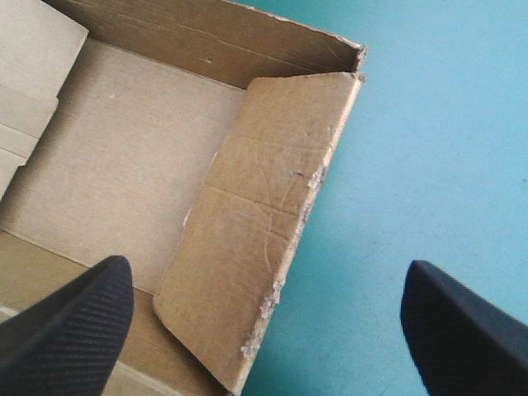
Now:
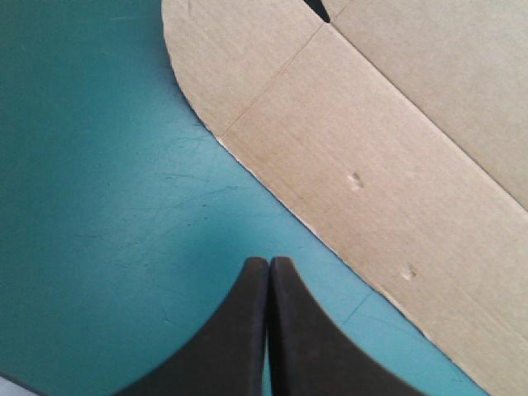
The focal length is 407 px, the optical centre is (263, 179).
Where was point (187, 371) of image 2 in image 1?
on the gripper
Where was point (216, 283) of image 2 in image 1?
out of view
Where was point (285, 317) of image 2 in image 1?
on the gripper
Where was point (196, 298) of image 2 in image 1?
out of view
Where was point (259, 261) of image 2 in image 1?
on the gripper
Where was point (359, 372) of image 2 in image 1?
on the gripper
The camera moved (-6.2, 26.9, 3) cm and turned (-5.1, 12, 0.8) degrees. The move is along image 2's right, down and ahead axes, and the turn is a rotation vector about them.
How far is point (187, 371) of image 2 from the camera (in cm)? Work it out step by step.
Same point in image 1: it moves with the camera, so can't triangulate
Estimated depth ~ 6.5 cm
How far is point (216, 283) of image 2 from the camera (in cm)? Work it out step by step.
Same point in image 1: out of view, so can't triangulate
Estimated depth ~ 25.8 cm
